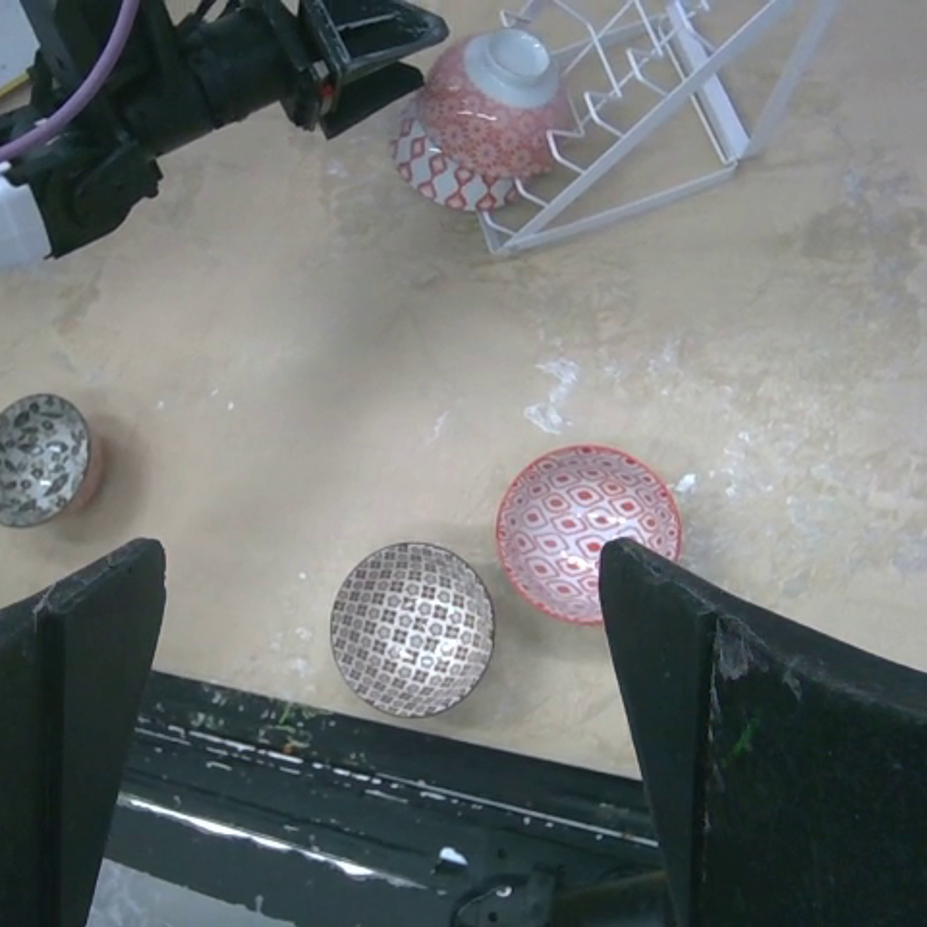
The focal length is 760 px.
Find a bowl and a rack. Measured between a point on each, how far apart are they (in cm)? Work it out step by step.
Bowl: at (580, 497), depth ≈ 53.0 cm
Rack: at (646, 56), depth ≈ 61.3 cm
Offset in the image plane ≈ 36.5 cm
Depth offset = 61.3 − 53.0 = 8.3 cm
Distance = √(offset in the image plane² + depth offset²) = √(36.5² + 8.3²) = 37.4 cm
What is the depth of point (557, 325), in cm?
59.1
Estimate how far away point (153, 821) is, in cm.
58.5
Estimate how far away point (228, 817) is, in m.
0.571
